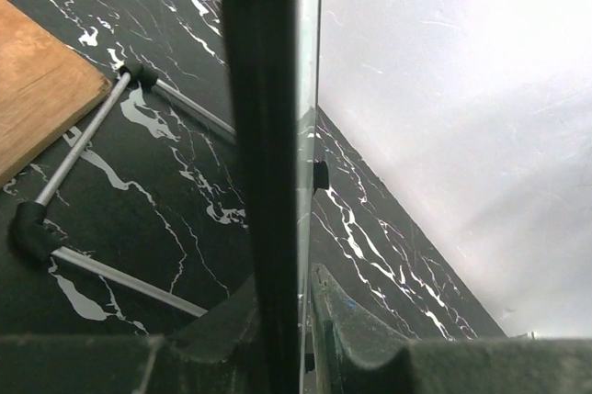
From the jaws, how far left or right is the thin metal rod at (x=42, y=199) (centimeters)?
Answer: left: 11.2 cm
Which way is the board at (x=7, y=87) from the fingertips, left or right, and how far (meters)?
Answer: left: 0.130 m
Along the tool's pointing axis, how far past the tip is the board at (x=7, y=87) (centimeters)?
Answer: ~8.1 cm
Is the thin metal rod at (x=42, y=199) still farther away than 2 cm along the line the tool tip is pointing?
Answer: yes
